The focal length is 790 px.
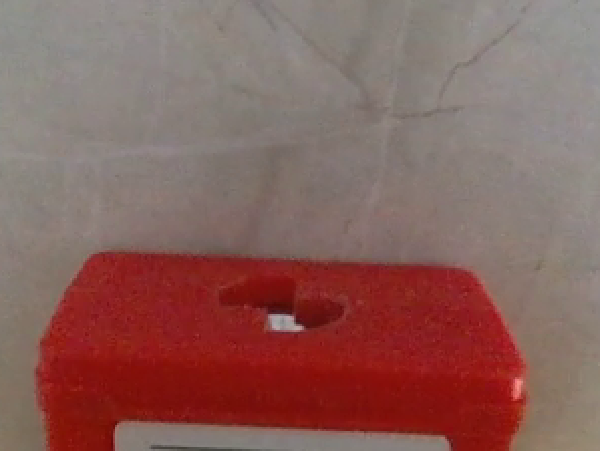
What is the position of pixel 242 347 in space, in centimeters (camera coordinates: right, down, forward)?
(-0.4, 0.9, 6.0)

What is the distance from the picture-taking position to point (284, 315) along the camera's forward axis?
0.072 metres

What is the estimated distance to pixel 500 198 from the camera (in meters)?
0.076

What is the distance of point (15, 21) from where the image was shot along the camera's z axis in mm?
69

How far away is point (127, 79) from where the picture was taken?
0.234 feet

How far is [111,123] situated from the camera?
73 mm

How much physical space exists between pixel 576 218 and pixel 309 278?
26mm

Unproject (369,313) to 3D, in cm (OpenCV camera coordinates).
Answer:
(0.6, 0.7, 6.7)

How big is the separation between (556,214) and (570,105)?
10mm

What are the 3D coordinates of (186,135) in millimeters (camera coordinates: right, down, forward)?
(-11, -8, 73)

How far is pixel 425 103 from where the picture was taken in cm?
7.3

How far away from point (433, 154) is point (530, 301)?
0.061ft

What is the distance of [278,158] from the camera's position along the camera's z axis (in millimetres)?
74

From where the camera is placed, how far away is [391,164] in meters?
0.075

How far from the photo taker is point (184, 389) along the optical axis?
0.059 meters

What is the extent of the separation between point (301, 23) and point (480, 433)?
3.8 cm
